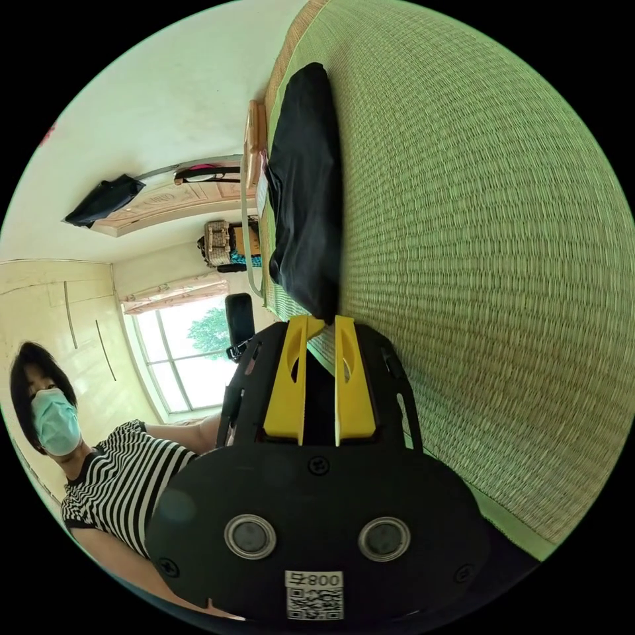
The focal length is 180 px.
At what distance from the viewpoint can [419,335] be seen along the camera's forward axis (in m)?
0.118

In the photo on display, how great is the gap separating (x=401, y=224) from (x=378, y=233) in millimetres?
27

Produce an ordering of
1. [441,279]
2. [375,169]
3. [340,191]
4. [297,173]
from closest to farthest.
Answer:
[441,279], [375,169], [340,191], [297,173]

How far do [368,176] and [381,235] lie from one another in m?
0.060

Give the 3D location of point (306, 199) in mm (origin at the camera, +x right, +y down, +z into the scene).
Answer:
(-24, -196, 254)

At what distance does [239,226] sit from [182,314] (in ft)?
6.198

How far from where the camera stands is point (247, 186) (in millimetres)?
815

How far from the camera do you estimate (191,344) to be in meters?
3.053

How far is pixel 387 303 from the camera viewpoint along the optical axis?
0.145 m

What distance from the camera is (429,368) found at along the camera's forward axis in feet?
0.364

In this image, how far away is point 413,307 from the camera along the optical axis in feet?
0.393

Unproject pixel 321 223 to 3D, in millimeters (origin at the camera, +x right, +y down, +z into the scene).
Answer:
(0, -128, 218)

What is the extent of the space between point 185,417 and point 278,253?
4.752 m

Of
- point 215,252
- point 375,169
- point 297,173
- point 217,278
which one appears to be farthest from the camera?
point 217,278

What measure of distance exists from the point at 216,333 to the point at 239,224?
6.520 ft

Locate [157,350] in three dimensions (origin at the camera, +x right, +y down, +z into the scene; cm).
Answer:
(-326.2, 52.2, 282.1)

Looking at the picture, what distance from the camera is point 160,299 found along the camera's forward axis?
246.7 cm

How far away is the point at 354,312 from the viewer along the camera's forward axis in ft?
0.647

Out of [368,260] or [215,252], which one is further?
[215,252]

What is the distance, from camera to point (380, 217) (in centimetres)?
13.3

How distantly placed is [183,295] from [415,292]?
3.461 meters

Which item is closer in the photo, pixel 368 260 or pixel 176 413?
pixel 368 260

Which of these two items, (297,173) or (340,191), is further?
(297,173)
